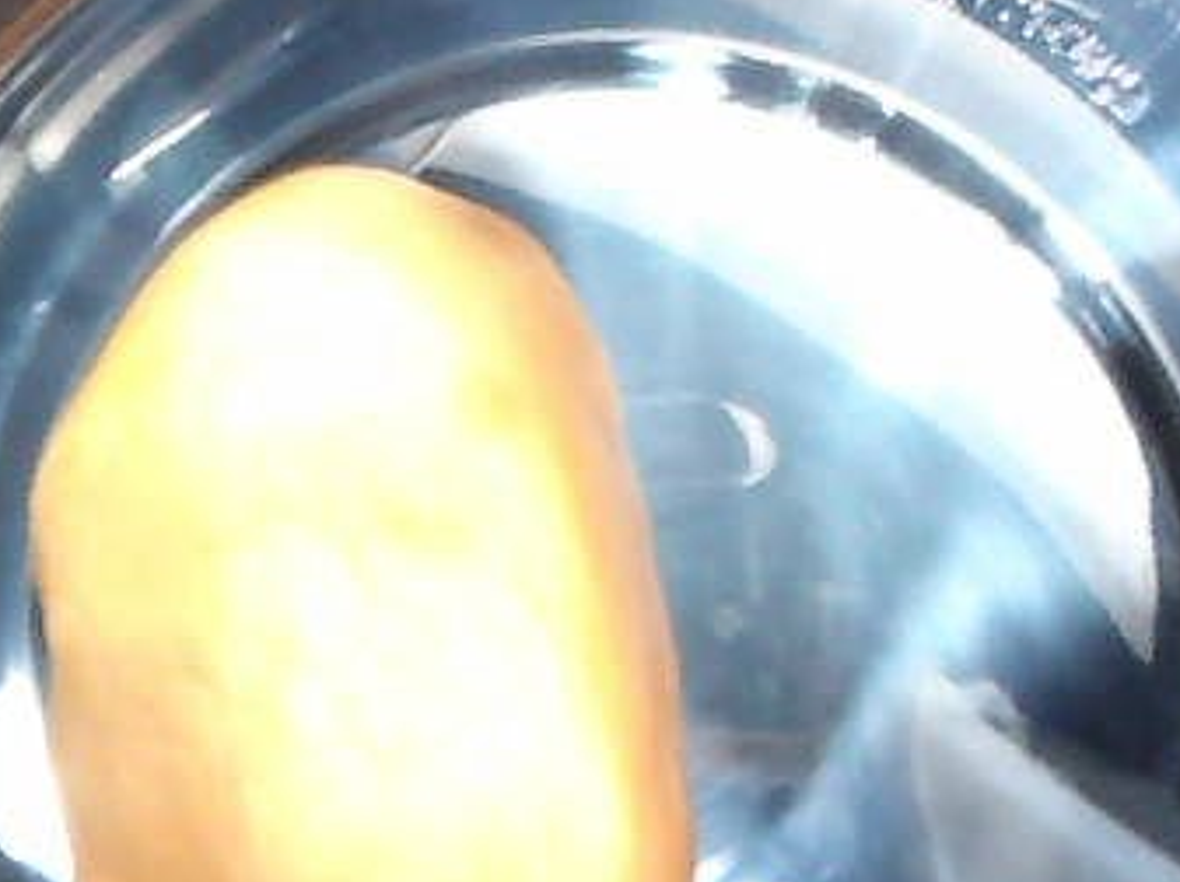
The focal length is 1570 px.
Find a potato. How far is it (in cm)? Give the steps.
Location: (365, 701)
Opposite edges: (49, 723), (667, 623)
Span in the image = √((667 − 49)² + (723 − 623)²) = 626 px
True span ≈ 5.1 cm
Depth = focal length × true span / span in the image = 1570 × 5.1 / 626 = 12.8 cm
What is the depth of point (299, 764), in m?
0.123
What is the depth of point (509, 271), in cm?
13.0
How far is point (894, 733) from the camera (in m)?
0.184
